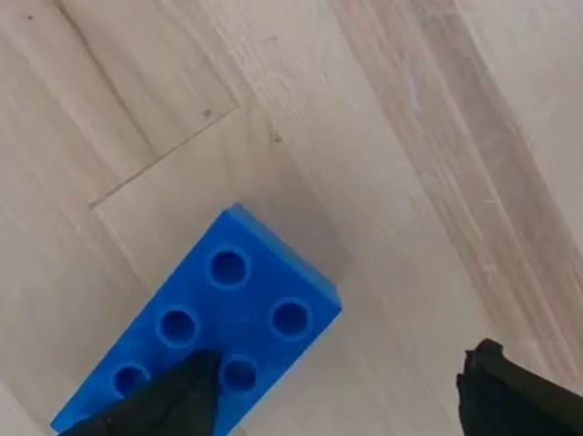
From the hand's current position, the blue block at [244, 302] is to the left.
